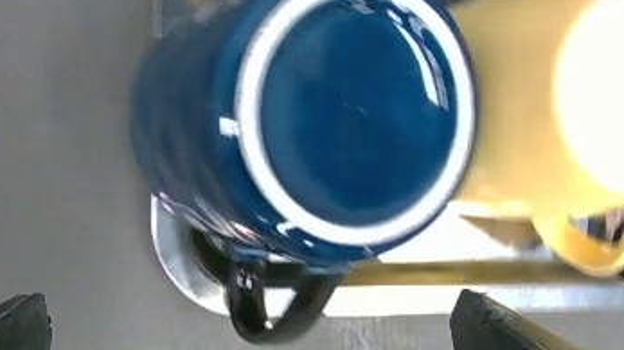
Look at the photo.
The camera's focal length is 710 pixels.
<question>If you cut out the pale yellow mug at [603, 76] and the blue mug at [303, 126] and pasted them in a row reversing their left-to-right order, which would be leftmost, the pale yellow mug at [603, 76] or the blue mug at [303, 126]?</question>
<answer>the pale yellow mug</answer>
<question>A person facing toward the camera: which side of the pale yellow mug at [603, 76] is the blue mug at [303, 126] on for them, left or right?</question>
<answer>right</answer>
